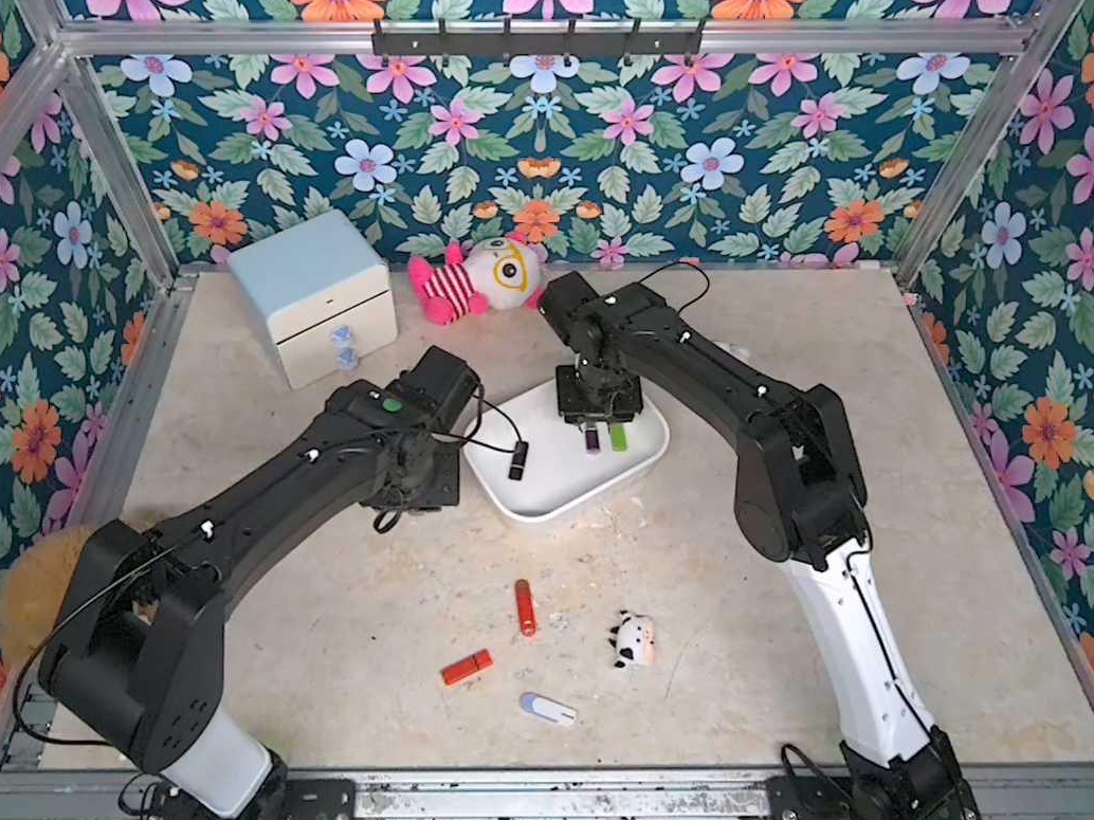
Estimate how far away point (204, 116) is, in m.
1.055
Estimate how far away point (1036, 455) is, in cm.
98.2
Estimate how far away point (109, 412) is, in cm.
111.4
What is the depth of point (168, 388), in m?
1.091
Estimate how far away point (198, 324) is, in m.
1.169
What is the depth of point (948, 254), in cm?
117.0
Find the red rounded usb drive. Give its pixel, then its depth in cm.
(523, 588), 90.1 cm
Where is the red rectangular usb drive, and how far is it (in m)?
(478, 661), 0.848 m
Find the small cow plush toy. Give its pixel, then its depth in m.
(632, 636), 0.846 m
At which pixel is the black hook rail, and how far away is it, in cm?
(566, 41), 94.2 cm
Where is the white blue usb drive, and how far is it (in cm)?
(531, 700), 82.3 cm
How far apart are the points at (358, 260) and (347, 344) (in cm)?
11.6
